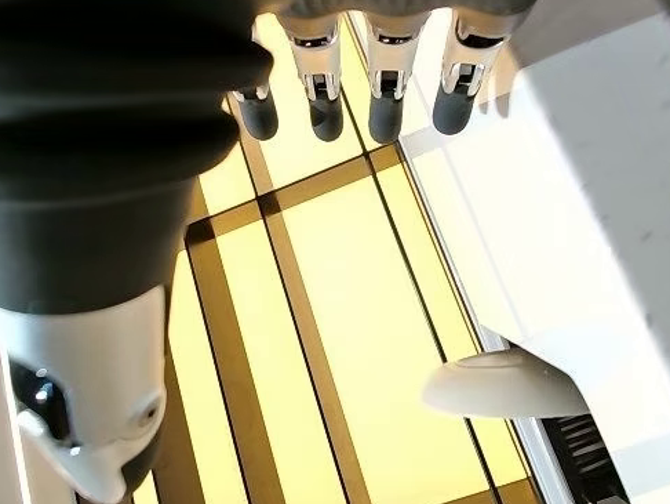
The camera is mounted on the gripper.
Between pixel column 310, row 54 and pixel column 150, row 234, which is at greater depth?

Looks like pixel column 310, row 54.

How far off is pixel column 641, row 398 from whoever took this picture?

Roughly 13.4 cm.

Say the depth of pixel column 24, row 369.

I'd estimate 6.1 cm.

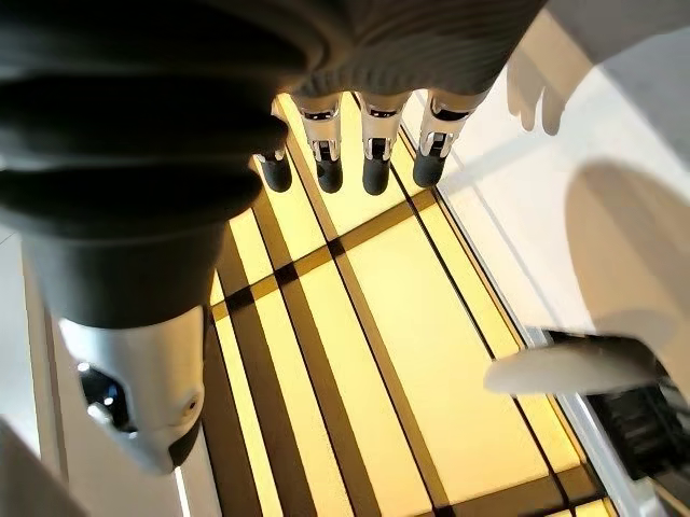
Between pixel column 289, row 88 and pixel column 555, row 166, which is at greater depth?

Looks like pixel column 555, row 166.

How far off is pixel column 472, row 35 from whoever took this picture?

Roughly 6.6 cm.

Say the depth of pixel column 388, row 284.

I'd estimate 86.2 cm.

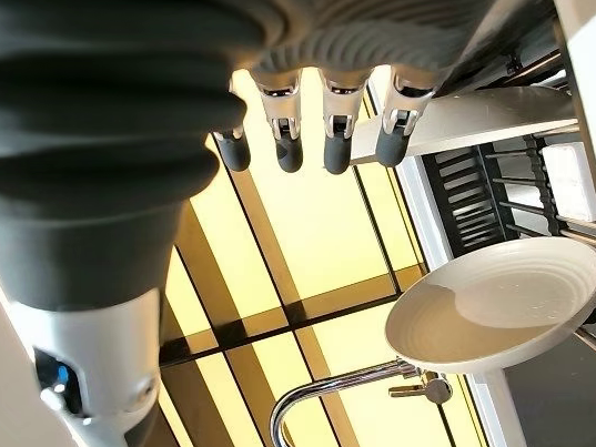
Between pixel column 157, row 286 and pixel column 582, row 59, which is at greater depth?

Looks like pixel column 582, row 59.

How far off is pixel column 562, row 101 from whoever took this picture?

Roughly 18.9 cm.

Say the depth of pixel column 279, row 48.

I'd estimate 8.1 cm.

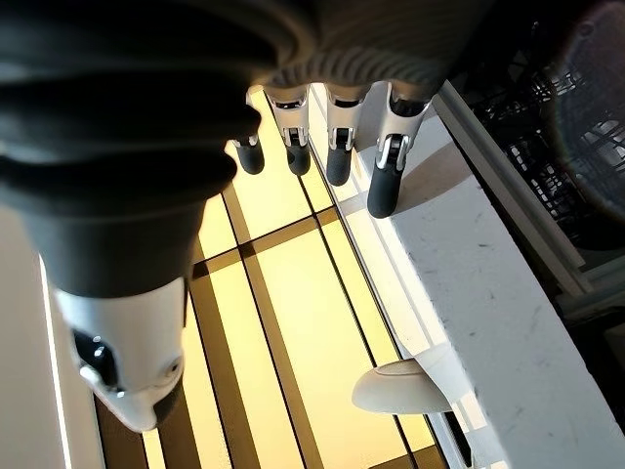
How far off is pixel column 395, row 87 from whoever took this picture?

Roughly 9.6 cm.

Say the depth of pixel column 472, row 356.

I'd estimate 10.9 cm.

